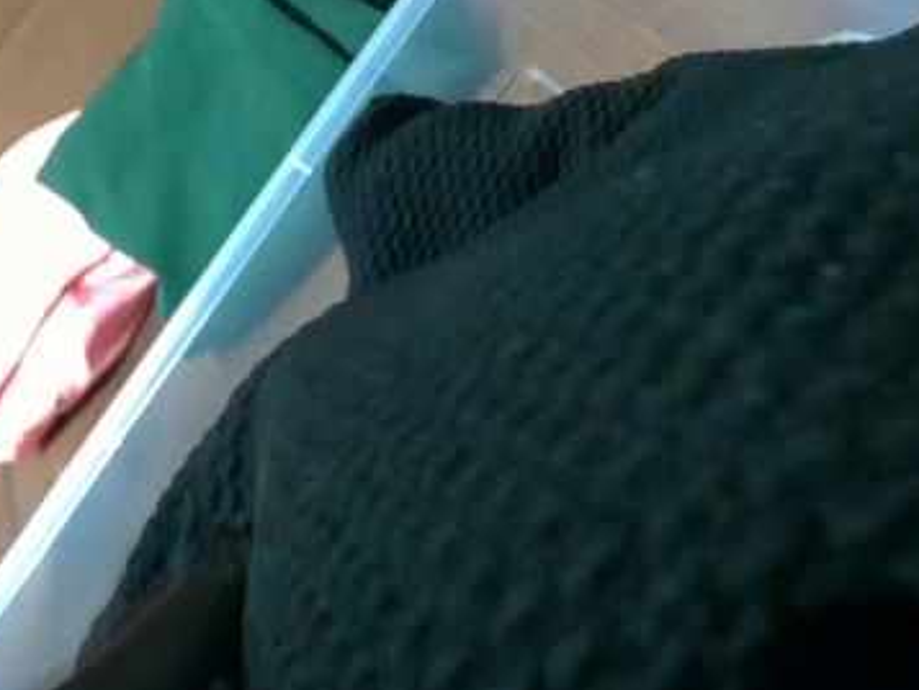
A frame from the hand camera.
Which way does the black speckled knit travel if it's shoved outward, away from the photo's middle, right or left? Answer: right
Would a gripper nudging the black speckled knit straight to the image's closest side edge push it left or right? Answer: right
